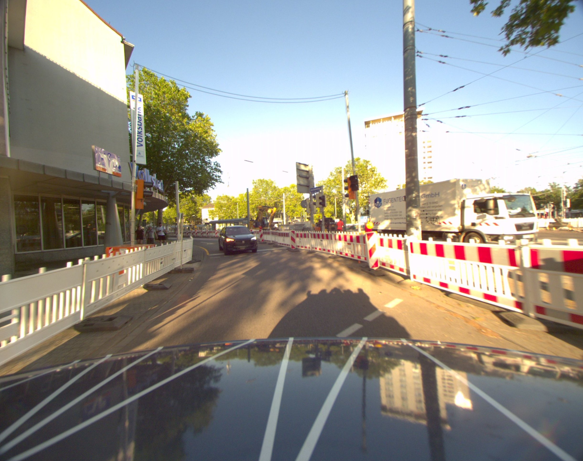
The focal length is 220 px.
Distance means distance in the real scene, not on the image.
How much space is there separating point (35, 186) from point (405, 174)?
48.4 ft

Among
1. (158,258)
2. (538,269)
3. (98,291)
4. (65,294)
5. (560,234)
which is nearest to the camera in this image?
(538,269)

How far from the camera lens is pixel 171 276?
7.52 meters

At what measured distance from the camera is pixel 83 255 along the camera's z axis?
35.7 feet

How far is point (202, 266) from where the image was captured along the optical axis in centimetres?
971

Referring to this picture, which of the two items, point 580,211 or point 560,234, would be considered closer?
point 560,234

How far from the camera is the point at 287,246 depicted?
43.5 feet

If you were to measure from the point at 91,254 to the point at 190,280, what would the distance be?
8.06m

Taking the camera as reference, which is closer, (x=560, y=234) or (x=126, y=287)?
(x=126, y=287)

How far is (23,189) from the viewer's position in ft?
25.3

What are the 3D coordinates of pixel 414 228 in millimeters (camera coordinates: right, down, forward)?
(6040, -83, 10700)

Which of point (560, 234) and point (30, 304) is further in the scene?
point (560, 234)

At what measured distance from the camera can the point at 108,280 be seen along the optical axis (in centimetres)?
419

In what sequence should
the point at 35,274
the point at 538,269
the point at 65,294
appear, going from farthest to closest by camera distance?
the point at 35,274 > the point at 65,294 > the point at 538,269

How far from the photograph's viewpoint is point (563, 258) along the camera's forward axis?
7.92 meters

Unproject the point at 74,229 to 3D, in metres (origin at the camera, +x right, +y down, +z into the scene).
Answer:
(-10.78, -0.08, 10.81)

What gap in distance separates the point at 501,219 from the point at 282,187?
7121 cm

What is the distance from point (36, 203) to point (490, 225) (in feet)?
64.5

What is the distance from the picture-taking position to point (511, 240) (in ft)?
28.8

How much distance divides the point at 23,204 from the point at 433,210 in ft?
61.9

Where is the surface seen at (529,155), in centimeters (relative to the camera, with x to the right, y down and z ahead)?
(3009, -945, 2734)

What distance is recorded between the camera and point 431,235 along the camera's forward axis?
12443mm

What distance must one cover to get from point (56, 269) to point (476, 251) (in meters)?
17.7
